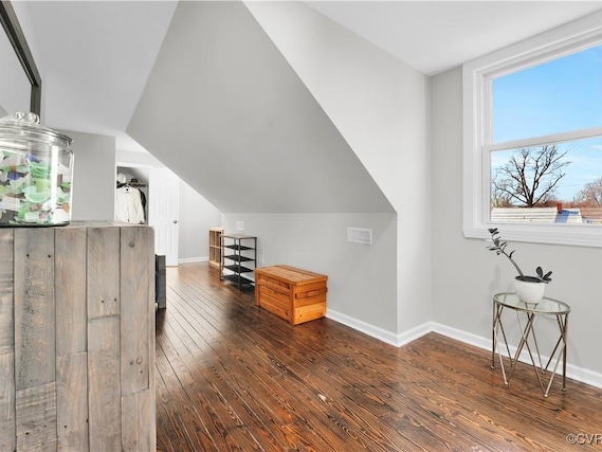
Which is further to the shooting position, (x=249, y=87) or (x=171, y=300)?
(x=171, y=300)

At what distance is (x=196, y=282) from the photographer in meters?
4.85

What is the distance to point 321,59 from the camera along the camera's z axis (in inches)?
79.8

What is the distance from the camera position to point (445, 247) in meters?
2.84

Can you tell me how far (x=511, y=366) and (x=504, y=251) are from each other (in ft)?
2.77

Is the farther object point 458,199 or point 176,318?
point 176,318

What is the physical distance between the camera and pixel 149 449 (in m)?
0.91

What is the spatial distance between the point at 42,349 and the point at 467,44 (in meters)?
3.00

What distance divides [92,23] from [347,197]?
2.24 meters

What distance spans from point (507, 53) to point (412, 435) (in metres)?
2.74

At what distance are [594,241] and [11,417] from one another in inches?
116

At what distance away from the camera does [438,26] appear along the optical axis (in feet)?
6.94

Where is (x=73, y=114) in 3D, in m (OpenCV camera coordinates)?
(-2.65, -1.29, 3.48)

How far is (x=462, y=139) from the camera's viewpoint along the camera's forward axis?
2.68 m

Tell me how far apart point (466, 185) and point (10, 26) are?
9.67 feet

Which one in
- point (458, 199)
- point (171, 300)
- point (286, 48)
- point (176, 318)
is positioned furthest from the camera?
point (171, 300)

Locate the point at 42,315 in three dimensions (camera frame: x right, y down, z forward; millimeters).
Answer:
(-654, 228, 756)

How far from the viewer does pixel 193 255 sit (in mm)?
6773

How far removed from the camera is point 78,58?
91.9 inches

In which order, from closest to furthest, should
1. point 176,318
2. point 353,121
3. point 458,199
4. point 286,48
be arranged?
point 286,48 < point 353,121 < point 458,199 < point 176,318

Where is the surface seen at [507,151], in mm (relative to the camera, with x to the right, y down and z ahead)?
(1671, -601, 2513)

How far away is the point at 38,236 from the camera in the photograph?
755 millimetres
